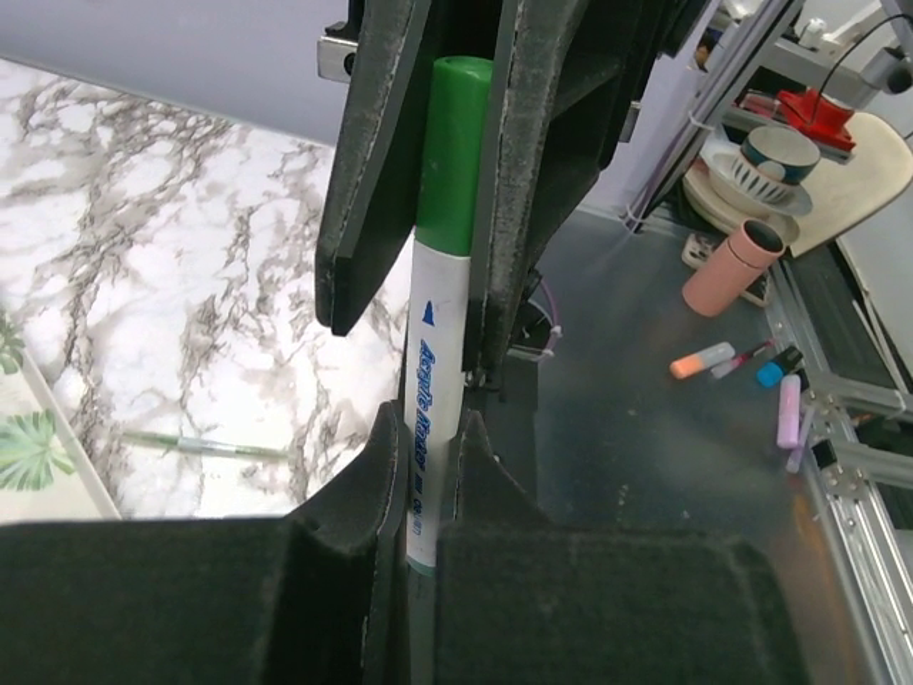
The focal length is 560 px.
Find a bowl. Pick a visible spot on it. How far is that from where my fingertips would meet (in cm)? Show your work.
Where the fingertips would meet: pixel (436, 420), depth ≈ 14.9 cm
Bowl: pixel (781, 153), depth ≈ 87.4 cm
Forward = object depth − fingertip depth = 87.4 − 14.9 = 72.5 cm
Right of the fingertips ≈ 51.3 cm
Down from the fingertips ≈ -32.8 cm
Total distance = √(forward² + right² + down²) = √(72.5² + 51.3² + (-32.8)²) = 94.7 cm
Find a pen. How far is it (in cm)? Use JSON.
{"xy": [201, 445], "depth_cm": 48.7}
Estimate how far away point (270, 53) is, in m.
0.722
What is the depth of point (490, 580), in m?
0.032
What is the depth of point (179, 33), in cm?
70.8
